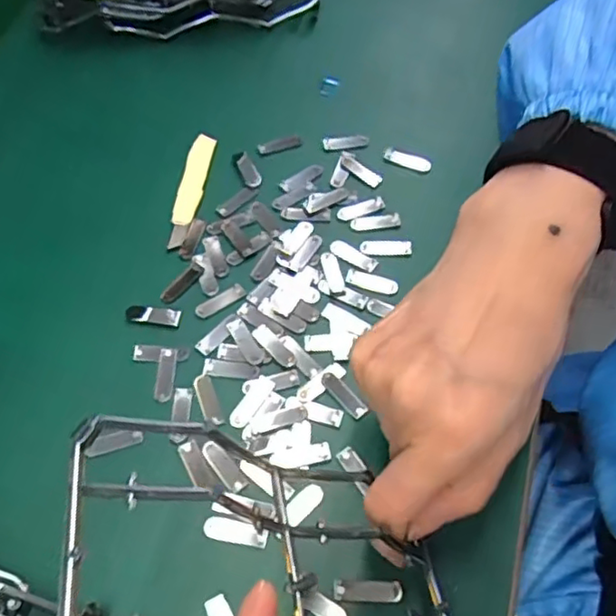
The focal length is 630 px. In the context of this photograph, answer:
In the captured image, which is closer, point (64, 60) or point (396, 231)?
point (396, 231)

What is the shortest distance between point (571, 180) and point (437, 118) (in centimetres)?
18.8

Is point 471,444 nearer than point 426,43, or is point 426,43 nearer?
point 471,444

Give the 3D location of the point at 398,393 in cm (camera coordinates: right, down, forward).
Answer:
(3.2, 3.0, 22.0)

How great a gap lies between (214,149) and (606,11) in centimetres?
21.9

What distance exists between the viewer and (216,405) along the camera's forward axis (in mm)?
300

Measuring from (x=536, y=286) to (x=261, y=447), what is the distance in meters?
0.139

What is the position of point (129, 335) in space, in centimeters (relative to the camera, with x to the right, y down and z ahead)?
(-9.1, 1.4, 32.0)

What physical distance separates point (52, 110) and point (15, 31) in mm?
78

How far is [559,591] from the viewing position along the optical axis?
0.338 metres

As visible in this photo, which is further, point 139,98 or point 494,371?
point 139,98

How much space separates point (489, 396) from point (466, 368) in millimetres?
12

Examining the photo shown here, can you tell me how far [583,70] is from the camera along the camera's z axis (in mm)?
254

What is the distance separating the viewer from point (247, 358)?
0.314 m

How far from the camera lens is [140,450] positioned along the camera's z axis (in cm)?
28.8

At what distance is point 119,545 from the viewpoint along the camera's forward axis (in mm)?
262

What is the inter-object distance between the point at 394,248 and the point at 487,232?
0.343 feet

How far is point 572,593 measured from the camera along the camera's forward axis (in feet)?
1.090

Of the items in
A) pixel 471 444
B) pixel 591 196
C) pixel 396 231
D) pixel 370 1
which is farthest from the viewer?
pixel 370 1

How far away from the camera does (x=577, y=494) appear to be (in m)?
0.364

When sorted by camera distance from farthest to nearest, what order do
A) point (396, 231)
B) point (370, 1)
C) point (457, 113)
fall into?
point (370, 1) → point (457, 113) → point (396, 231)

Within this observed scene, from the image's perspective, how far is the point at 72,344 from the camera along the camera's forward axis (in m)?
0.320

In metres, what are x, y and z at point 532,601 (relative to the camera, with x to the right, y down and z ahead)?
(0.126, 0.165, 0.347)
